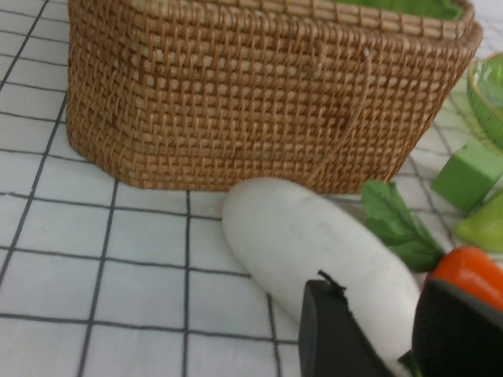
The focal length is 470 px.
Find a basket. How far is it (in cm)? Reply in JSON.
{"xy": [230, 90], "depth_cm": 27.5}
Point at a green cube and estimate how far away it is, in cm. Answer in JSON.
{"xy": [474, 168], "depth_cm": 35.7}
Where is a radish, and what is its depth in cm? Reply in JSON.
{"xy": [295, 237], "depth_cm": 26.5}
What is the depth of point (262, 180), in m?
0.308
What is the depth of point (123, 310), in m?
0.248
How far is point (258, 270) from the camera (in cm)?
27.5
